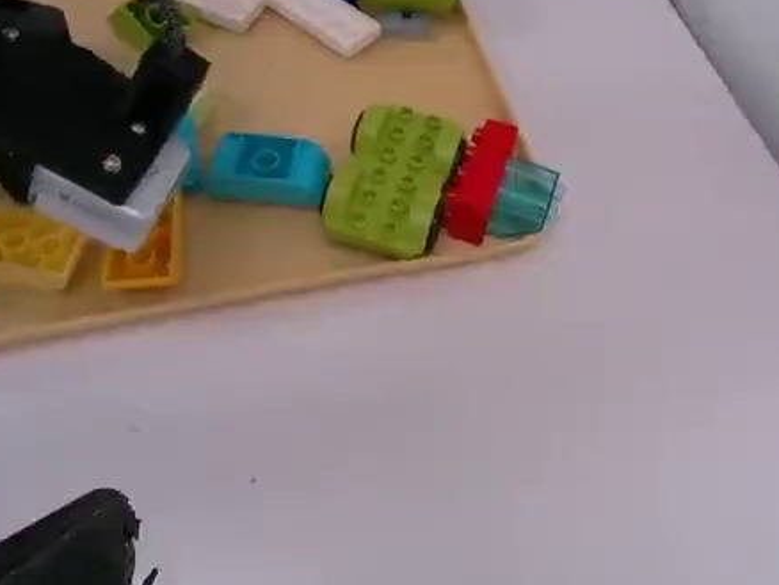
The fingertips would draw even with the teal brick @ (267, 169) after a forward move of 28.3 cm.
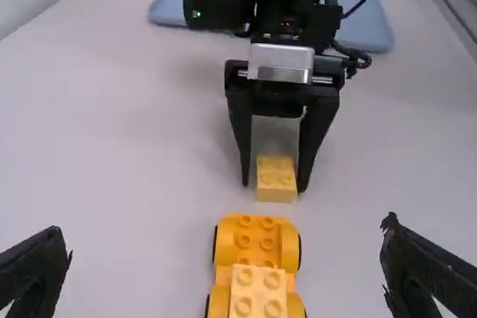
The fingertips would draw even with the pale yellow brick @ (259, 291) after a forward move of 5.3 cm.
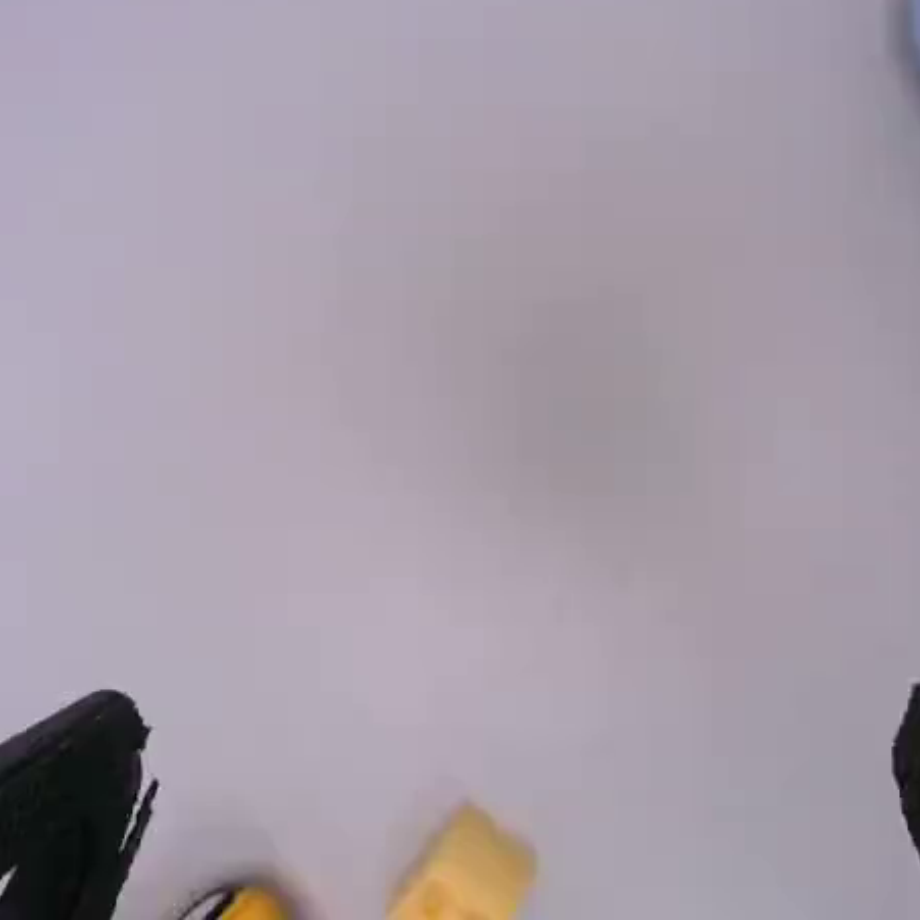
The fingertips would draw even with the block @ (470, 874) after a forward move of 11.2 cm.
